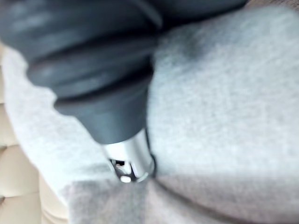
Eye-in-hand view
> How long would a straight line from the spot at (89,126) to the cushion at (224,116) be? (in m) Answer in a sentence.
The distance from the spot at (89,126) to the cushion at (224,116) is 0.061 m.
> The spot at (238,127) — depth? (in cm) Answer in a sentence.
The distance between the lens and the spot at (238,127) is 6.3 cm.
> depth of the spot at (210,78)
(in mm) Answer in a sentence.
The camera is separated from the spot at (210,78) by 66 mm.
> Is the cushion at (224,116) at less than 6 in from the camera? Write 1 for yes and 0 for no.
1
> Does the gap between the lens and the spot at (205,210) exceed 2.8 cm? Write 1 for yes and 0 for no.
1
